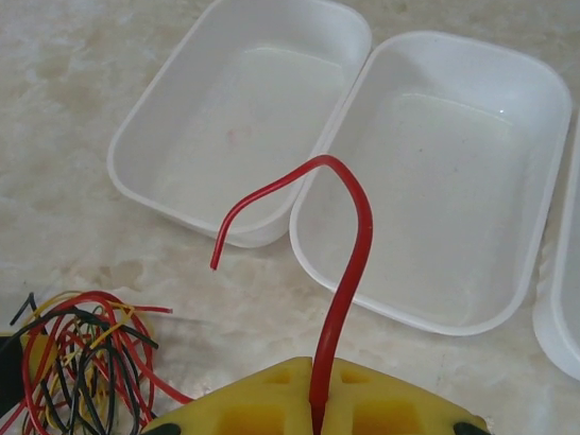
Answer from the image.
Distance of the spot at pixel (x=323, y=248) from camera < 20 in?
yep
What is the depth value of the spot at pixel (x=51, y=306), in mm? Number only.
357
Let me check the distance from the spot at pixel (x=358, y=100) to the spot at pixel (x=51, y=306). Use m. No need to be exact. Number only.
0.31
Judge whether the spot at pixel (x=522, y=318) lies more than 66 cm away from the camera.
nope
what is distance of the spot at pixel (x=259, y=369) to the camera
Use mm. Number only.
317
